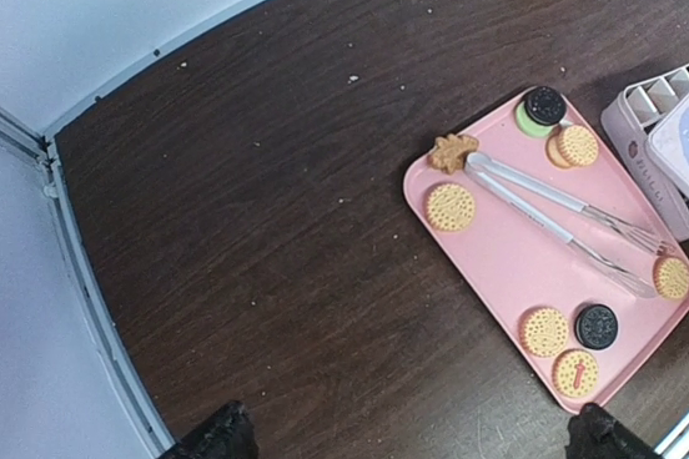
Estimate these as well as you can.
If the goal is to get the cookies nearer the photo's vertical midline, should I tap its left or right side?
Right
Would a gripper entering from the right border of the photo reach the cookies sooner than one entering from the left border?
Yes
